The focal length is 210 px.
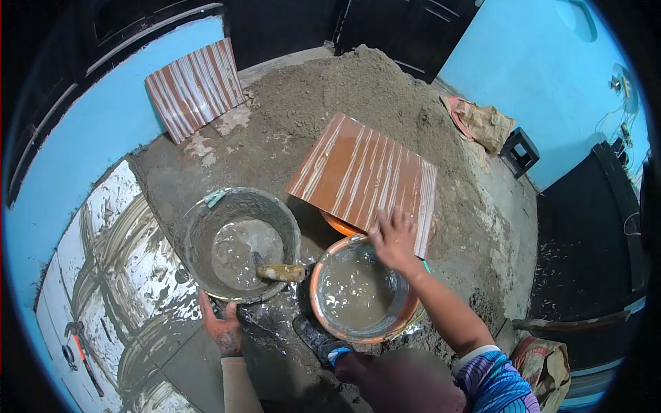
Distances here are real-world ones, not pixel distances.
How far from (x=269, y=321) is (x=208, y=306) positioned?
0.245 meters

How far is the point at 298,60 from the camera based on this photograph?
44.06 inches

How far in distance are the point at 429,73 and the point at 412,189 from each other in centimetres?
143.1

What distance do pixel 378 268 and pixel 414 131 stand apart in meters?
0.656

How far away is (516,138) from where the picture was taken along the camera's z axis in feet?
3.800

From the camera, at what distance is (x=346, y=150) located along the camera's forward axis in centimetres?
59.1

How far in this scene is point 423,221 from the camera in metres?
0.562

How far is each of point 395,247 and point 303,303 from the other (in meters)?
0.334

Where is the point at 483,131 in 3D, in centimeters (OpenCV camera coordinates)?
(107.5, -54.4, 115.6)

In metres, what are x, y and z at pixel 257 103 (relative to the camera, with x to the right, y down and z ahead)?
(-0.363, -0.507, 0.897)

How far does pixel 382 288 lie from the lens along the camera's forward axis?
568 millimetres

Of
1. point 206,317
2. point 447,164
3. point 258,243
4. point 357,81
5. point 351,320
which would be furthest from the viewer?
point 447,164

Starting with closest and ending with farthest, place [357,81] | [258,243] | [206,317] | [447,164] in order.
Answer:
[206,317] < [258,243] < [357,81] < [447,164]

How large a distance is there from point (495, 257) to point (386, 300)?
0.770 meters

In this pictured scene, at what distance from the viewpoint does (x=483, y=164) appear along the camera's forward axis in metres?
1.131

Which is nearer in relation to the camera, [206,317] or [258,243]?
[206,317]

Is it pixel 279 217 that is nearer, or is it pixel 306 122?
pixel 279 217

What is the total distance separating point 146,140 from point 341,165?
0.907 meters

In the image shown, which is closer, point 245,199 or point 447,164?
point 245,199

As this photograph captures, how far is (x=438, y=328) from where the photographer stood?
332mm

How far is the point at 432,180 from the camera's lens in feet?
2.105

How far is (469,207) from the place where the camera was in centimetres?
93.0

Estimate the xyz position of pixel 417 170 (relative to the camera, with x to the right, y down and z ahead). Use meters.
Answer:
(0.274, -0.122, 0.641)
